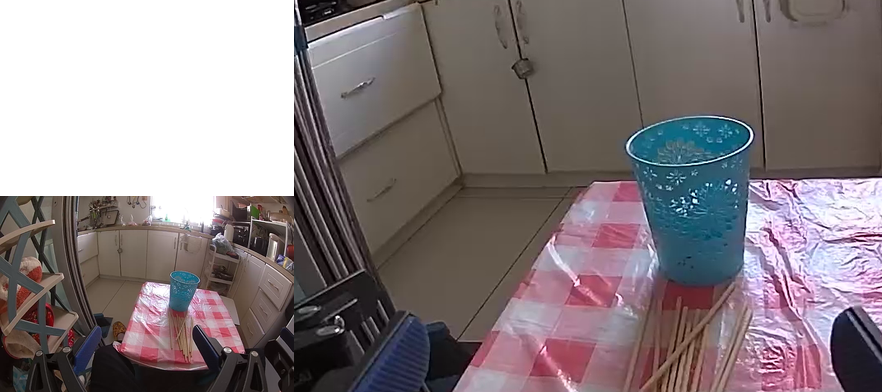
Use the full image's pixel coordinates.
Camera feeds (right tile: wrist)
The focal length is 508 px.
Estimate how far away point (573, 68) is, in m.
1.561
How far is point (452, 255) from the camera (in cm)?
151.5
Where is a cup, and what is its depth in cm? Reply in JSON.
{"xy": [694, 198], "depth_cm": 50.1}
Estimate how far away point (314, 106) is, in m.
0.673
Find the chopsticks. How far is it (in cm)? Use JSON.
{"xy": [684, 383], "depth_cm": 42.9}
